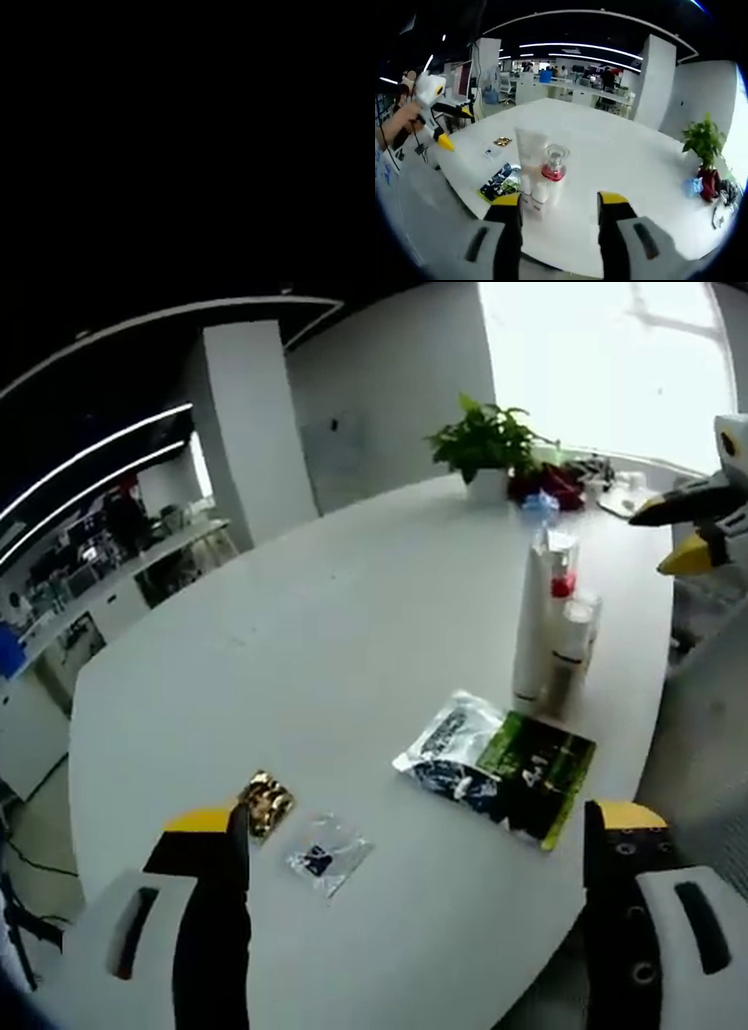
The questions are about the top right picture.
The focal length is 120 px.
From the camera's point of view, which is nearer: the tall white tube at (530, 156) or the spot at (650, 148)? The closer one is the tall white tube at (530, 156).
Is the spot at (525, 87) further away from the camera than the spot at (609, 56)? nope
Depth check: is the spot at (591, 93) in front of the spot at (587, 62) from the camera's point of view? yep
Of the two, the spot at (575, 141) and the spot at (581, 238), which one is farther back? the spot at (575, 141)
I'm wondering how far the tall white tube at (530, 156) is from the spot at (581, 238). (in feet) My estimate is 0.7 feet.
